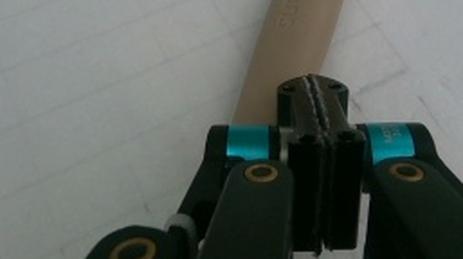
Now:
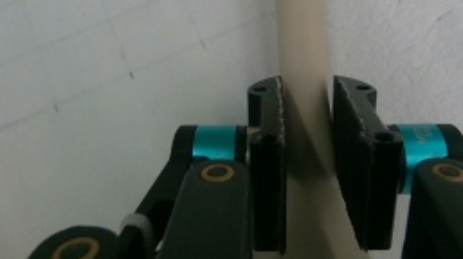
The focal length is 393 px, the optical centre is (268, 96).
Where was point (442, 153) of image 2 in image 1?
on the gripper
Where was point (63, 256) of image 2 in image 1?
on the gripper
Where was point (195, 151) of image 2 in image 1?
on the gripper
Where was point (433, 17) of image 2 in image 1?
hidden
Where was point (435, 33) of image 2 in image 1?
out of view
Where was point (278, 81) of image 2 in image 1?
on the gripper
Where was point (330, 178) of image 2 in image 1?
out of view
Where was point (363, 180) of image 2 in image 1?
on the gripper
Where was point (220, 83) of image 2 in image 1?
out of view
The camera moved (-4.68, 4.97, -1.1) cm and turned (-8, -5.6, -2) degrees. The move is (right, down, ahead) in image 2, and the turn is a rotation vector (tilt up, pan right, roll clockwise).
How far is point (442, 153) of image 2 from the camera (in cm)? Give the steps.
Match in image 1: it moves with the camera, so can't triangulate
Depth by eye: about 7.4 cm
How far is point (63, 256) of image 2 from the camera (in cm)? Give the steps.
Match in image 1: it moves with the camera, so can't triangulate
Depth by eye: about 5.2 cm
